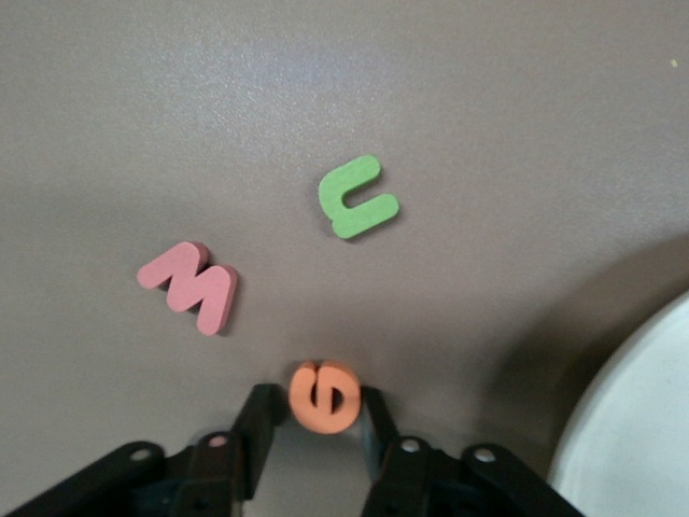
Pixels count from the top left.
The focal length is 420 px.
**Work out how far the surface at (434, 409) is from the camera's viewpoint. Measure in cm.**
about 15.3 cm

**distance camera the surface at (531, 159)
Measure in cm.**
about 14.4 cm

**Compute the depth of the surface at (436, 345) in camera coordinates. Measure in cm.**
about 15.1 cm

